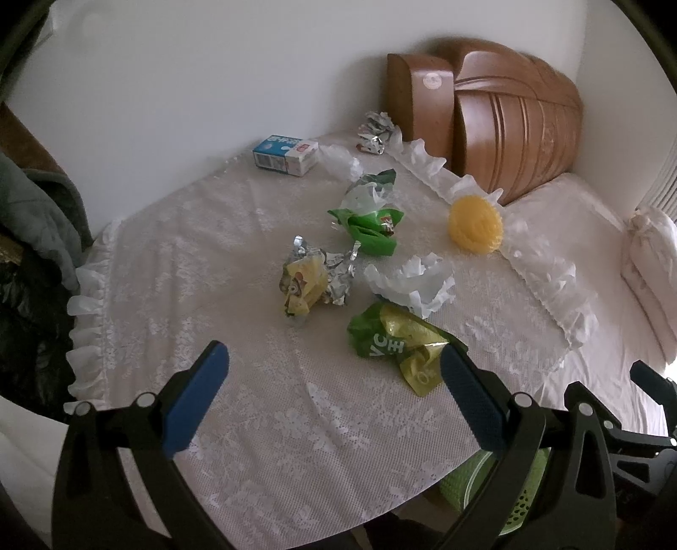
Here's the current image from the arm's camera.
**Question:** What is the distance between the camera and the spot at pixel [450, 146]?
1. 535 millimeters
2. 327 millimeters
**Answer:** 1. 535 millimeters

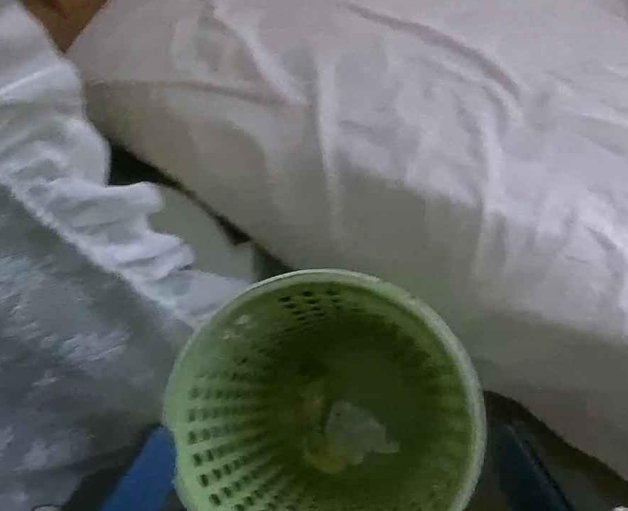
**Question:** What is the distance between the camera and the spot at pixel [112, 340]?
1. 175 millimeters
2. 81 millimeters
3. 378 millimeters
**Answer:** 3. 378 millimeters

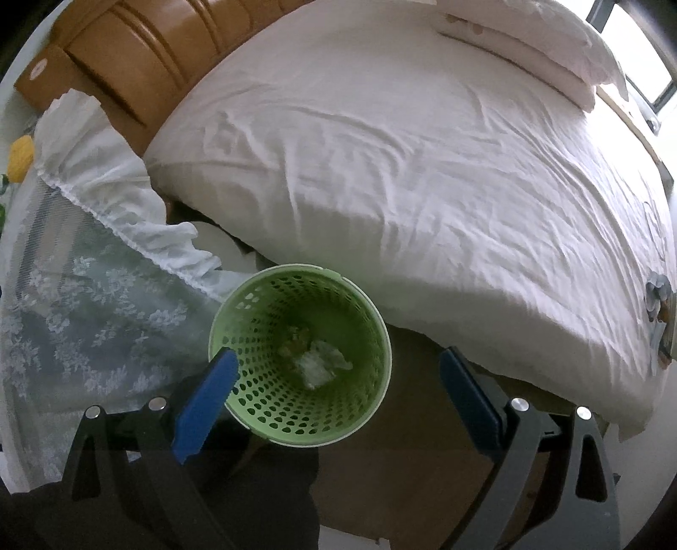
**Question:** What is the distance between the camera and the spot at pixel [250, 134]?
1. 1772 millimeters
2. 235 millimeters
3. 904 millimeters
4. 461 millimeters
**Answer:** 4. 461 millimeters

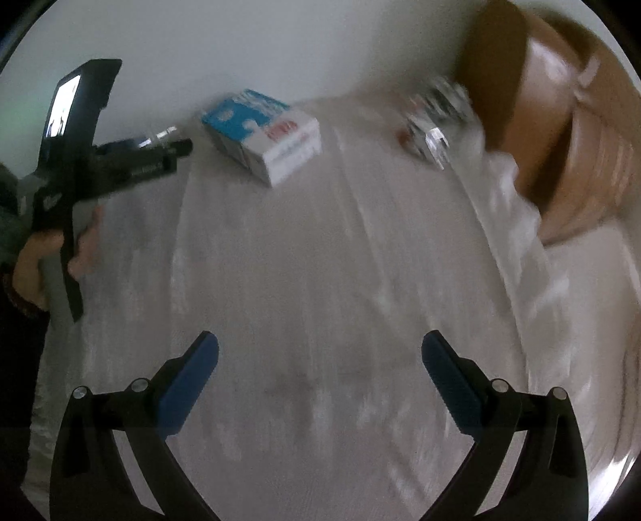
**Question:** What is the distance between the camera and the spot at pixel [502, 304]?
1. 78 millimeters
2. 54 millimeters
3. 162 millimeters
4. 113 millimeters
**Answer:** 3. 162 millimeters

